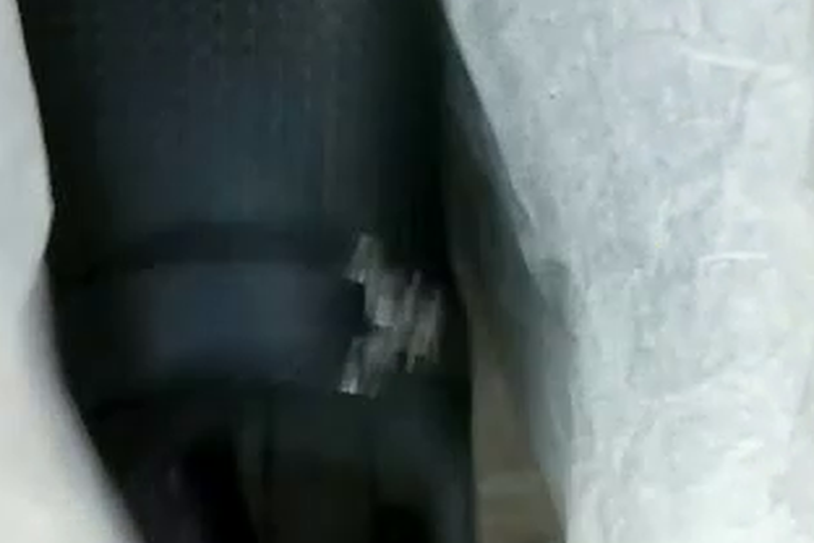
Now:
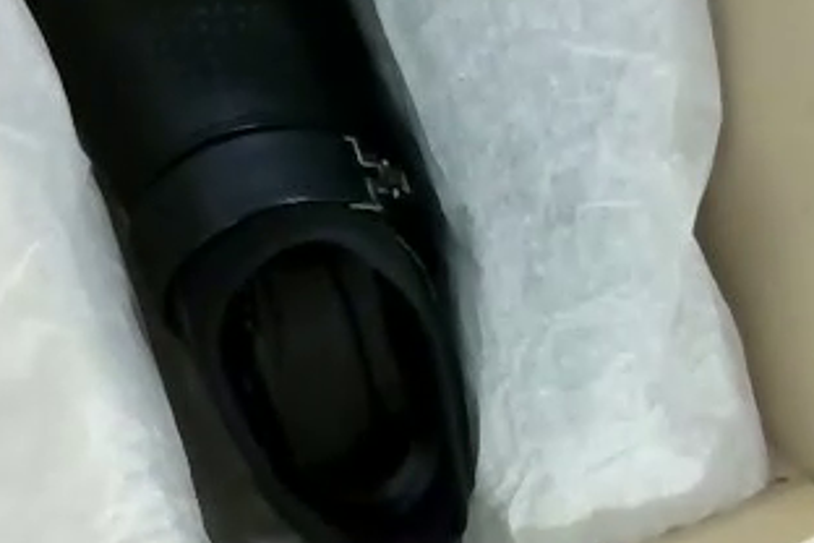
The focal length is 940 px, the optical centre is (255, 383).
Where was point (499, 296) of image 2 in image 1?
[598, 374]
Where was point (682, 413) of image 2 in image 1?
[801, 508]
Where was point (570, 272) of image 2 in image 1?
[685, 344]
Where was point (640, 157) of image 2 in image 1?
[772, 197]
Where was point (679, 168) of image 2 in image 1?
out of view
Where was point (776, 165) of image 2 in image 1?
out of view
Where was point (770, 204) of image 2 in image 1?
out of view
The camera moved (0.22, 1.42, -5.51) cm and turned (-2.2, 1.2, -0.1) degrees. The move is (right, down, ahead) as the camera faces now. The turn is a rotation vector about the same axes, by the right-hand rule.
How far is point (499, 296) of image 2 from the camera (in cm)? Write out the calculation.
Match in image 1: (598, 374)
Lens distortion: too large to triangulate
Estimated depth ≈ 24.1 cm
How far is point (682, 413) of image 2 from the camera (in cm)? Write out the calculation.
Match in image 1: (801, 508)
Lens distortion: too large to triangulate
Estimated depth ≈ 26.5 cm
